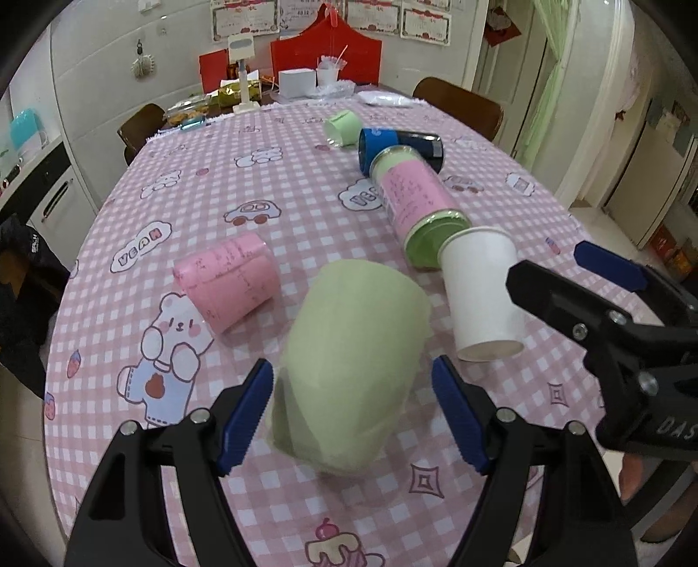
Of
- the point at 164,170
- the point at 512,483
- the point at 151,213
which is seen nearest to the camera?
the point at 512,483

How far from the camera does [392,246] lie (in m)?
0.266

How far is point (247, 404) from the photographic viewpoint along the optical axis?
8.5 centimetres

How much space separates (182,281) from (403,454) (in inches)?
7.20

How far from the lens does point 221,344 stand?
192 mm

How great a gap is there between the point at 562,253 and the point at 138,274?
532 mm

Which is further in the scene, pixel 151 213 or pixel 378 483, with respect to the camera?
pixel 151 213

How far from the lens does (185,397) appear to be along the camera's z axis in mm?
163

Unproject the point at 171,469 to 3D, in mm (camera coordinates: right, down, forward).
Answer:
(-128, 127, 128)

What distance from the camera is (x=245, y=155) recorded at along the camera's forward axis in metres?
0.382

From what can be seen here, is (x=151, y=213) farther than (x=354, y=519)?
Yes

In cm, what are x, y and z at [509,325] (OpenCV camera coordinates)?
(10.4, 2.2, 15.4)

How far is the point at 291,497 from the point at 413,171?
287 mm

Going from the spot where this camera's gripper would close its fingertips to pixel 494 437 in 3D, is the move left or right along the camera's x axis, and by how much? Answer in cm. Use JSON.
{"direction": "right", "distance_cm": 4.4}

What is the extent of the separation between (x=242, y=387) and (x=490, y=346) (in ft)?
0.502

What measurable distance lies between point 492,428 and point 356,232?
23.6cm

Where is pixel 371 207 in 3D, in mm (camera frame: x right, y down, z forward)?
(23, -98, 303)

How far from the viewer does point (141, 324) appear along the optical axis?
7.60 inches

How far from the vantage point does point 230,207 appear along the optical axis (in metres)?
0.294

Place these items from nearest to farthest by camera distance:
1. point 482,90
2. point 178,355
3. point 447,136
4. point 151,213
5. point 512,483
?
point 512,483
point 178,355
point 151,213
point 447,136
point 482,90

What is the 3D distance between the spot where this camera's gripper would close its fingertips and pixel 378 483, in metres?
0.092

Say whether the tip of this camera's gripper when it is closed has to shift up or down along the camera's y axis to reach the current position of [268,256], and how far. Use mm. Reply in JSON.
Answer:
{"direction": "up", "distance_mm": 60}

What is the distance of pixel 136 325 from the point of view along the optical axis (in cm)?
19.1

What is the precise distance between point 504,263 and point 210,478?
0.668 feet

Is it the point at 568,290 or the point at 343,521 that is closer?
the point at 568,290

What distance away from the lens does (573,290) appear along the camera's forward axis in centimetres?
6.6

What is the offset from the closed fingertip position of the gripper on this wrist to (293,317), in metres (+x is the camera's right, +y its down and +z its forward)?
(-0.046, -0.014, 0.081)
